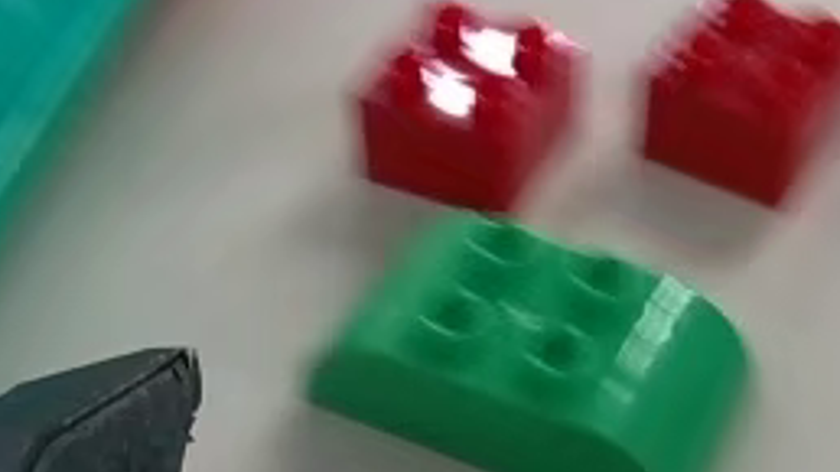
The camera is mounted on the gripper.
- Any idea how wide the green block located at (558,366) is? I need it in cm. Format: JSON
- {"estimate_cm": 3.5}
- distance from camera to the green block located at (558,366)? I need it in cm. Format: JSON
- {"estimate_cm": 18.4}
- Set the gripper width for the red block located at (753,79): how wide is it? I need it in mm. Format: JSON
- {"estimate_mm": 33}
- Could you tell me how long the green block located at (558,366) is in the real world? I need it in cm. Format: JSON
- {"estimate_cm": 5.7}
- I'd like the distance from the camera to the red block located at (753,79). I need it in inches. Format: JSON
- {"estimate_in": 8.6}
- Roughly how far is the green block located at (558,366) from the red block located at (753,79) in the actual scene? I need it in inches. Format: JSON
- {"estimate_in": 2.7}
